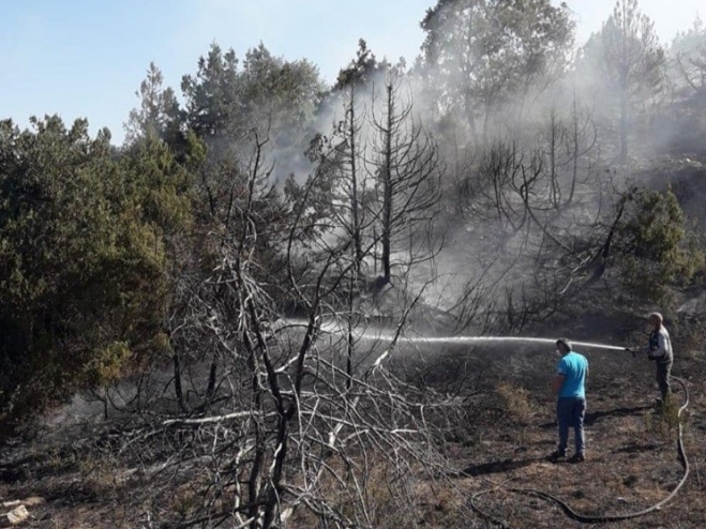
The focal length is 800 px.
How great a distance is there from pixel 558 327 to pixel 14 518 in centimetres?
1121

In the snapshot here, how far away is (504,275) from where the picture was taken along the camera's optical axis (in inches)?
720

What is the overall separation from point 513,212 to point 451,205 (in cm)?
238

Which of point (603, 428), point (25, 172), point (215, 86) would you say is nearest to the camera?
point (603, 428)

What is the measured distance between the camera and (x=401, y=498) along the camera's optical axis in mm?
6077

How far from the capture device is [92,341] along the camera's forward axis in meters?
11.0

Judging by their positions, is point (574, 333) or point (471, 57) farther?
point (471, 57)

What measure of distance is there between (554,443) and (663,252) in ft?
22.3

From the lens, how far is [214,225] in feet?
19.8

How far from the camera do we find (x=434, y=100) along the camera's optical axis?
1218 inches

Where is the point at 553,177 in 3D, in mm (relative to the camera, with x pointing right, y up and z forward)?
(5174, 2252, 20801)

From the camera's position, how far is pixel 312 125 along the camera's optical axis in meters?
29.2

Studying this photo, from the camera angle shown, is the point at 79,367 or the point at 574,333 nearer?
the point at 79,367

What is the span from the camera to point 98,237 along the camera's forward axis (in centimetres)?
1135

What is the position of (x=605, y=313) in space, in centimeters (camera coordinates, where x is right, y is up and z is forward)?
(528, -102, 1672)

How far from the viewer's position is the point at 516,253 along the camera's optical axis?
19935 millimetres

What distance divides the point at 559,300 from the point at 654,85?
1756 centimetres

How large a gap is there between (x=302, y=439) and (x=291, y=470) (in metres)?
1.89

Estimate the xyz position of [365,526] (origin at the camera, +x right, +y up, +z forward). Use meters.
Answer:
(0.08, -1.61, 4.90)

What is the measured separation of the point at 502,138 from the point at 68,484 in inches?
858

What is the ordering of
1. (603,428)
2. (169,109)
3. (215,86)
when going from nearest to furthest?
(603,428) < (215,86) < (169,109)

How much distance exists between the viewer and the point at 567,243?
65.9 ft

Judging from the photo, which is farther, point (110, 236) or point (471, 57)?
point (471, 57)
